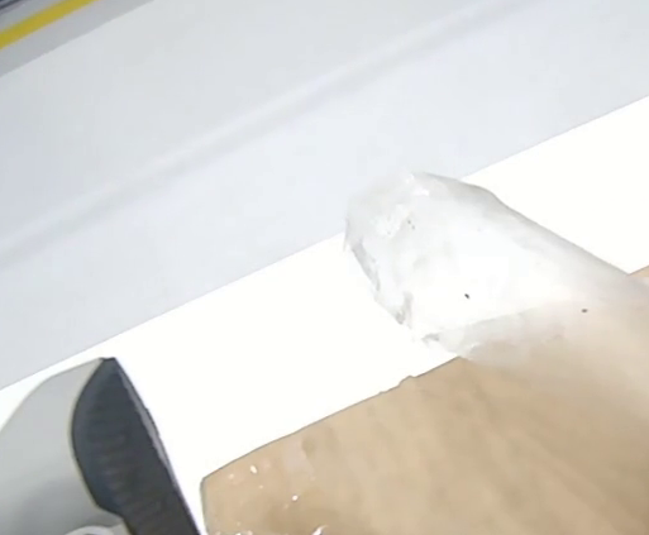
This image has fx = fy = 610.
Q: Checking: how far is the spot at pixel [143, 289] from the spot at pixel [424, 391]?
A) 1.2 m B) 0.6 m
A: A)
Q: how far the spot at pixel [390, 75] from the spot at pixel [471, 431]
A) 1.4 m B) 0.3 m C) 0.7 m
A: A)
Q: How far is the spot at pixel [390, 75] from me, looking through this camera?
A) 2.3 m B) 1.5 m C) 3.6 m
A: B)
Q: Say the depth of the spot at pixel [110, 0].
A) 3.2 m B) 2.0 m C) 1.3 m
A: B)
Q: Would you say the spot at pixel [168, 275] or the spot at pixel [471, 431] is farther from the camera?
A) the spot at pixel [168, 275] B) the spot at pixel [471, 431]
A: A)
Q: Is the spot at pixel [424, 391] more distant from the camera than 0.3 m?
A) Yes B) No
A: B)
